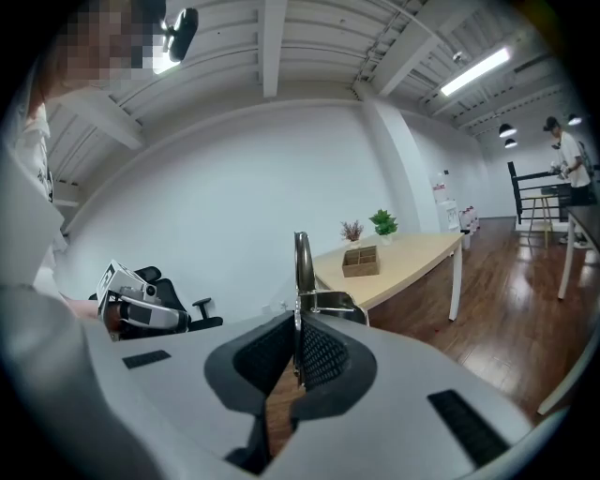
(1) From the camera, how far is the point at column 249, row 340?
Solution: Somewhere near 6.8cm.
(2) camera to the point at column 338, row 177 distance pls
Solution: About 149.3cm from the camera.
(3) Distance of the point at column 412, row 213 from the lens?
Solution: Looks like 146.7cm.
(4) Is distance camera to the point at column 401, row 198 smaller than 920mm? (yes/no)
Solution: no
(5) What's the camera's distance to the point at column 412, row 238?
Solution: Maybe 95.0cm.
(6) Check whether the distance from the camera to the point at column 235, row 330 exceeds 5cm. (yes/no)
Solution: yes
